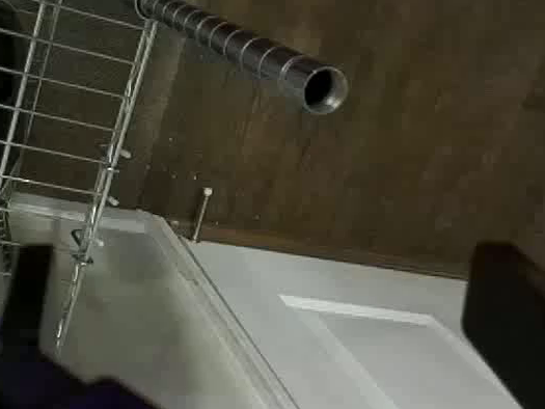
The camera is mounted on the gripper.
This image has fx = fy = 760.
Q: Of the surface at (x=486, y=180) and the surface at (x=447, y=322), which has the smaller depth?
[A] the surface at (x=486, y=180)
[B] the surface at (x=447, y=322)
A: [B]
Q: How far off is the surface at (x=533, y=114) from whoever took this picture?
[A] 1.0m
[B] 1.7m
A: [B]
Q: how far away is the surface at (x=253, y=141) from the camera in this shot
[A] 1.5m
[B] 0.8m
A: [A]
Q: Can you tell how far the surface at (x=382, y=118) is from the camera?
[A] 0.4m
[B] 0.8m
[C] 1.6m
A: [C]
